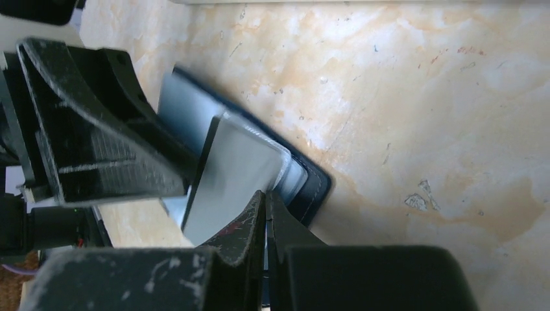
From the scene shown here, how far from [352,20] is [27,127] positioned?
0.624 ft

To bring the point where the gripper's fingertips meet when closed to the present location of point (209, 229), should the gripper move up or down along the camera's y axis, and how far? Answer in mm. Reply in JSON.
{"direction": "down", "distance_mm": 25}

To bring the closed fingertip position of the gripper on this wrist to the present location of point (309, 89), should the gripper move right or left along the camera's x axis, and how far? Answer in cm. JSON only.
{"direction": "right", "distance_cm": 2.2}

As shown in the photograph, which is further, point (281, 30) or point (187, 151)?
point (187, 151)

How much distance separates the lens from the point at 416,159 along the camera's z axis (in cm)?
10.7

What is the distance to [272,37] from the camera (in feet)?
0.534

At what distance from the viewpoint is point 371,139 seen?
0.392ft

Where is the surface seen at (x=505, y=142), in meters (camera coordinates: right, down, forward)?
(0.073, -0.005, 0.088)

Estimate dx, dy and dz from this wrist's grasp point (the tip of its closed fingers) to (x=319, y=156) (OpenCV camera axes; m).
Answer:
(0.026, -0.021, -0.011)

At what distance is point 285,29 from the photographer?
156mm

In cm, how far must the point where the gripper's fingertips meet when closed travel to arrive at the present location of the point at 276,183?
0.9

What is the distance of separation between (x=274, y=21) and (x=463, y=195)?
0.131 m

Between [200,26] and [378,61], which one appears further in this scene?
[200,26]

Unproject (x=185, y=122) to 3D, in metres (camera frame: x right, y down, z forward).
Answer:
(-0.061, -0.024, 0.192)

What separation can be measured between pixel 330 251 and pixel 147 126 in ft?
0.605

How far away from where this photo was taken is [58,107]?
16.3 cm

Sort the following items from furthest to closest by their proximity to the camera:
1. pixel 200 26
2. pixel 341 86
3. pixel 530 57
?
pixel 200 26 > pixel 341 86 > pixel 530 57

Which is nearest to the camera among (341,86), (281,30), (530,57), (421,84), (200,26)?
(530,57)

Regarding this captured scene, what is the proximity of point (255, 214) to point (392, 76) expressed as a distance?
78 millimetres

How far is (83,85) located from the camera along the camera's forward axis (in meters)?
0.164

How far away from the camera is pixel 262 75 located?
168mm

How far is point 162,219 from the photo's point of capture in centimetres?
25.9

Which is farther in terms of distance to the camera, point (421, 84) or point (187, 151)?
point (187, 151)

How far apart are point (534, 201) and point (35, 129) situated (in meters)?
0.239

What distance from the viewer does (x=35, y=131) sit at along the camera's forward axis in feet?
0.543

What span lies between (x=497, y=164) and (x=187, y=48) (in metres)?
0.226

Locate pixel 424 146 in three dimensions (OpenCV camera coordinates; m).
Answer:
(0.056, -0.004, 0.104)
